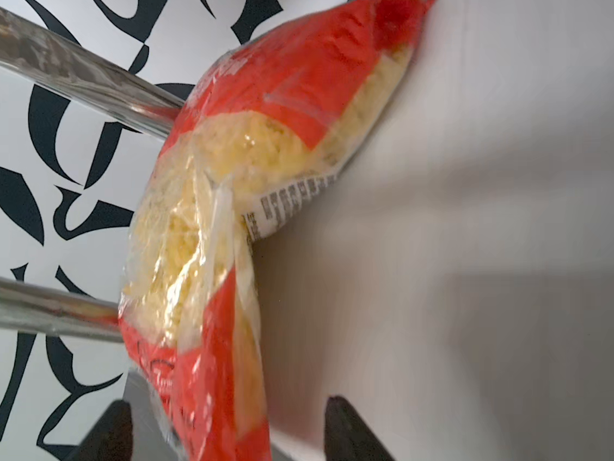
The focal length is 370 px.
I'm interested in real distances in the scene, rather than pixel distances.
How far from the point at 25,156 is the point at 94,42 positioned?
0.611 ft

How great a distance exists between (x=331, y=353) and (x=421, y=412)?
0.128 feet

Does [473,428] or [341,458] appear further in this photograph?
[473,428]

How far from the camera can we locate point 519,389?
10.8 cm

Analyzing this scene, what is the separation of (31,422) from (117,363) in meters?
0.126

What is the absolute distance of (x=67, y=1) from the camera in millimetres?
356

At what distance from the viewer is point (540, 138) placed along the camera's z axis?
0.118m

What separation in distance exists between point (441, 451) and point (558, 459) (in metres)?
0.028

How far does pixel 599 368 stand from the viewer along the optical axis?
9.8 centimetres

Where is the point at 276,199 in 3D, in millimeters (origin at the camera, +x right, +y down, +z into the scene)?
(-14, -12, 149)

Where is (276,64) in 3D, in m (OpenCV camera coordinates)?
(-0.013, -0.062, 0.142)

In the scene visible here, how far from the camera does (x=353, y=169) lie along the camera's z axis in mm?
169

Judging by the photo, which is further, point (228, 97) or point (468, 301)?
point (228, 97)

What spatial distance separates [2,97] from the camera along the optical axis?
43.5cm

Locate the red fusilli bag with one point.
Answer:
(238, 213)

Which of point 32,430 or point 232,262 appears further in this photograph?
point 32,430

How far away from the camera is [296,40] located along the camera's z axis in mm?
147

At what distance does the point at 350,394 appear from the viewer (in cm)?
14.2
